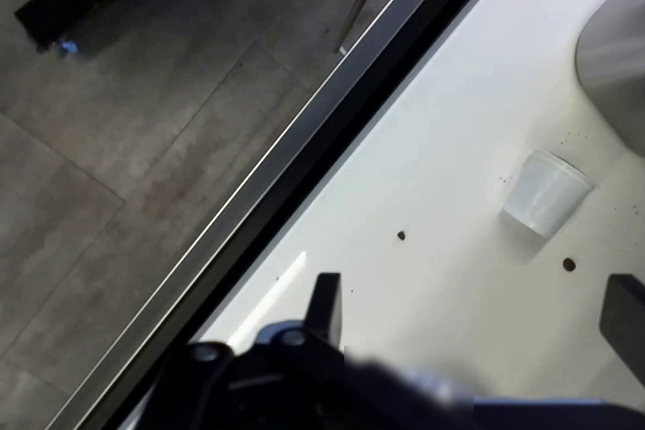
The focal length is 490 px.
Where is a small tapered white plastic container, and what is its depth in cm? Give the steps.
Pixel: (546, 193)
Edges: (527, 227), (566, 162)
Size in pixels = sqrt((566 - 527)^2 + (227 - 162)^2) = 76 px
Actual size ≈ 4.6 cm
Distance from the camera = focal length * actual size / size in pixels = 490 * 4.6 / 76 = 29.7 cm
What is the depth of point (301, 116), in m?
0.361
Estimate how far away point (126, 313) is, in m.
1.192
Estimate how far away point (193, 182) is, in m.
1.155
